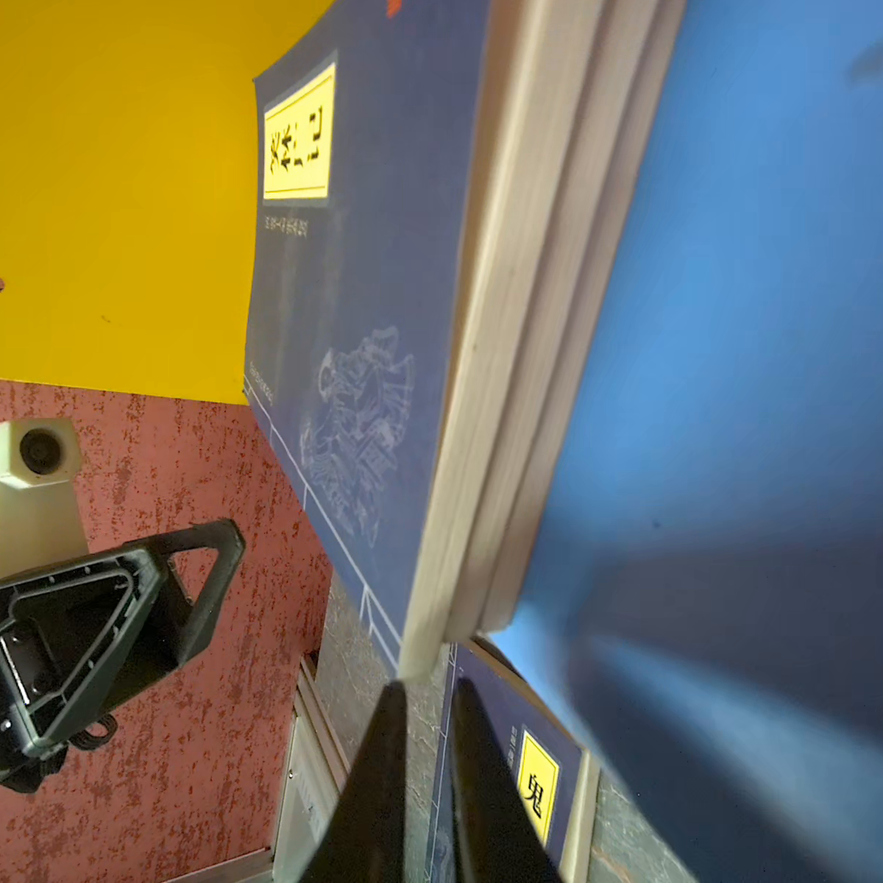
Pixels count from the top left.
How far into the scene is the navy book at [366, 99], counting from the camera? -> 11.2 cm
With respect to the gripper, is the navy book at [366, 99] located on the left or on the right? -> left
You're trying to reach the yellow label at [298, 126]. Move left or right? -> left
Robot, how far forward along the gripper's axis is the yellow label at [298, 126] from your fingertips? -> 12.4 cm
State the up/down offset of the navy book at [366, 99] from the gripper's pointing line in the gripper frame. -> up by 10.0 cm
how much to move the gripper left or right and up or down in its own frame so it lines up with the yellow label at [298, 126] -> left by 3.7 cm; up by 9.8 cm
